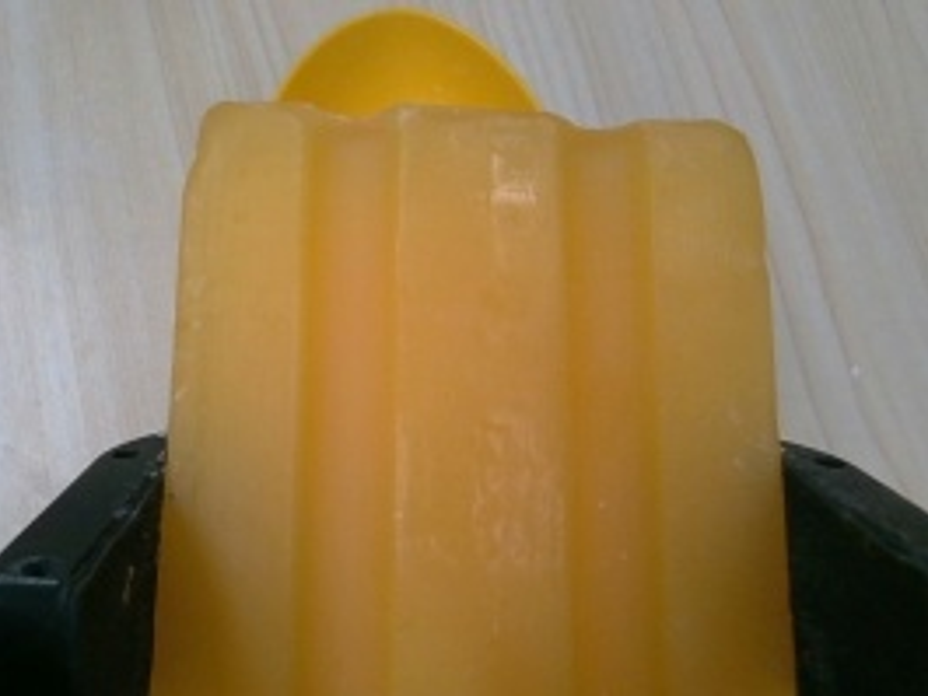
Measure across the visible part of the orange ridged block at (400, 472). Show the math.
Physical size ≈ 6.6 cm
Opposite edges: (169, 472), (779, 472)
Size in the image = 779 - 169 = 610 px
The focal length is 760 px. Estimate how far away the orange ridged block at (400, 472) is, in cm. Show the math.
Distance from the camera = focal length * physical size / size in the image = 760 * 6.6 / 610 = 8.2 cm
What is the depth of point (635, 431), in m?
0.081
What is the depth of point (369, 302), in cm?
8.3
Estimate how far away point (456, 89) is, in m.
0.182
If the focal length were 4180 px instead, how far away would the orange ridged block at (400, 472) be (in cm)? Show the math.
Distance from the camera = focal length * physical size / size in the image = 4180 * 6.6 / 610 = 45.2 cm
